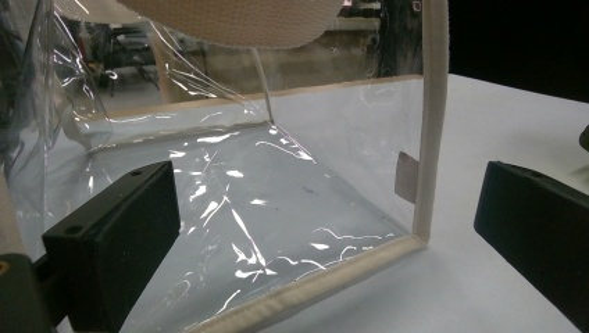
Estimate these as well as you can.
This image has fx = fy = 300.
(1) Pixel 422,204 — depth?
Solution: 7.4 in
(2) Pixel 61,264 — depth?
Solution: 2.2 in
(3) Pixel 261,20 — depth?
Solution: 3.8 in
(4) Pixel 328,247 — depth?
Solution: 7.9 in
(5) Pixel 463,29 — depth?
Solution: 37.7 in
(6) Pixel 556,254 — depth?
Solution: 2.8 in
